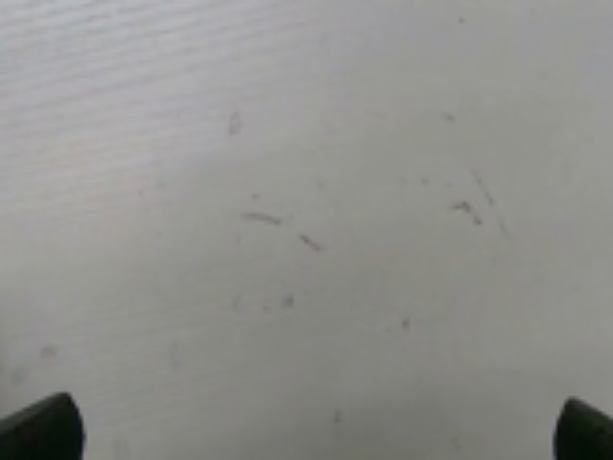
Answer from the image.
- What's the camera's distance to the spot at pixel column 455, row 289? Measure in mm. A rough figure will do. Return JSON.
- {"answer_mm": 345}
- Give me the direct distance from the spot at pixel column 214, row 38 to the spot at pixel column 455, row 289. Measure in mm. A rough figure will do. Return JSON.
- {"answer_mm": 144}
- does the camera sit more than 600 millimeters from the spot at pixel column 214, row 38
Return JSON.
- {"answer": false}
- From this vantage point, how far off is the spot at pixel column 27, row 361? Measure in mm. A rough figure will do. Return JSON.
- {"answer_mm": 326}
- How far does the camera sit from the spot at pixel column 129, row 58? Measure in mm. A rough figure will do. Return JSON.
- {"answer_mm": 324}
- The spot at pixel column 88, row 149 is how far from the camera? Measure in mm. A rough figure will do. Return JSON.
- {"answer_mm": 324}
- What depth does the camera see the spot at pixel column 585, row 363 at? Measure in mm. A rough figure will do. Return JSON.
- {"answer_mm": 355}
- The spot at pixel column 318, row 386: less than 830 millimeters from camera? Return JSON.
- {"answer": true}
